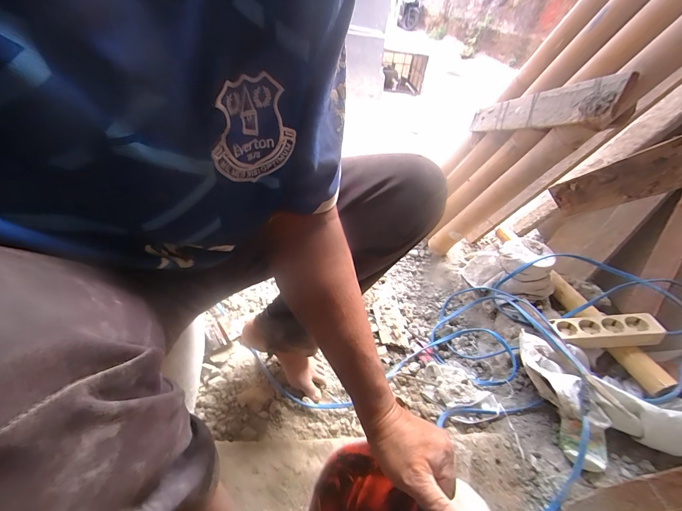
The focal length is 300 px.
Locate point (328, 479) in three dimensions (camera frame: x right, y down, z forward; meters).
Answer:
(-0.017, 0.318, 0.423)

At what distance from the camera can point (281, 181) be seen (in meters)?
0.261

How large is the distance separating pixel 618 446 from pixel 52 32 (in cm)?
85.3

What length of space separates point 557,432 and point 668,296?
14.57 inches

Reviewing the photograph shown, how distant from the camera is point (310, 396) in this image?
63.8 cm

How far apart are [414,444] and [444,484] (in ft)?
0.144

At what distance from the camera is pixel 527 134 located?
0.732m

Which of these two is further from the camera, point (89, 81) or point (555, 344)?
point (555, 344)

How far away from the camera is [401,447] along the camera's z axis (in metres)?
0.309

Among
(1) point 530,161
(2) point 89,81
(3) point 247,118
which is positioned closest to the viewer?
(2) point 89,81

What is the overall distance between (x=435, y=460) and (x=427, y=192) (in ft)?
1.076

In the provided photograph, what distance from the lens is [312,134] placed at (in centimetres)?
24.3

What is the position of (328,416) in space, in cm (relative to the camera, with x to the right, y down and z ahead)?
(-2.5, 33.4, 61.8)

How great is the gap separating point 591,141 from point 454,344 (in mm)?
649

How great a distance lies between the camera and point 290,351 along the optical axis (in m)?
0.623

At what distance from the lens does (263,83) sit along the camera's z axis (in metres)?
0.209

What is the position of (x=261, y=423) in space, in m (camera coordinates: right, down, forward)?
(-0.159, 0.335, 0.597)

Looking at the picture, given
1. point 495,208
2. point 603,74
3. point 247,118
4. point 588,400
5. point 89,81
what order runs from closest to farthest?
point 89,81, point 247,118, point 588,400, point 603,74, point 495,208

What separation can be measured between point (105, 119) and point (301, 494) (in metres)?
0.545

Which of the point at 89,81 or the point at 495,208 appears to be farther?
the point at 495,208

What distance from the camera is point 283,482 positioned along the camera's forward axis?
1.547ft

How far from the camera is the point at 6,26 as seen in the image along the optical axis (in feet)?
0.365

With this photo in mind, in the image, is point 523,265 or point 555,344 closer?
point 555,344
